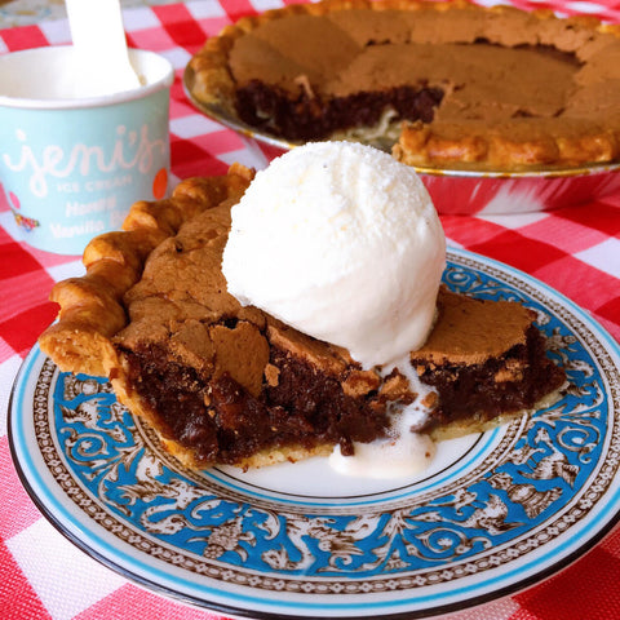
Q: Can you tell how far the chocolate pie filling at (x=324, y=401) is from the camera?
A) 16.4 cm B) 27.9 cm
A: B
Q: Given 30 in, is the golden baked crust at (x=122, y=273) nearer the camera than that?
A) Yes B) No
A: A
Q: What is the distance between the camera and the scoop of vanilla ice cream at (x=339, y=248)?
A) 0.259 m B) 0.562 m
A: A
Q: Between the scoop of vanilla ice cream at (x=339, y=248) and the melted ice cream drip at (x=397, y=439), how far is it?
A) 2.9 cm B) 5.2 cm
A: B
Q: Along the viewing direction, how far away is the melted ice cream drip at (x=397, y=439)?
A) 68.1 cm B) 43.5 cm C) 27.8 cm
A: C
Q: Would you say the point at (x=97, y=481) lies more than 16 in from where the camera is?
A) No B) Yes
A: A
